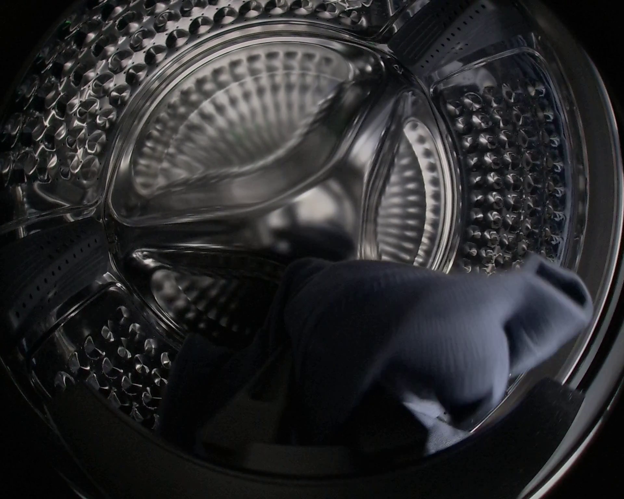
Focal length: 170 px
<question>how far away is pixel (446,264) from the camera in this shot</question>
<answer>That's 240 mm.</answer>
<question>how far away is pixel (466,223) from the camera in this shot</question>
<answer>That's 209 mm.</answer>
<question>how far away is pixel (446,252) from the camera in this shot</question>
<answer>That's 239 mm.</answer>
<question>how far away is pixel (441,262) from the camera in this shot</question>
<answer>That's 245 mm.</answer>
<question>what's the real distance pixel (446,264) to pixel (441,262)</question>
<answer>I get 10 mm.</answer>
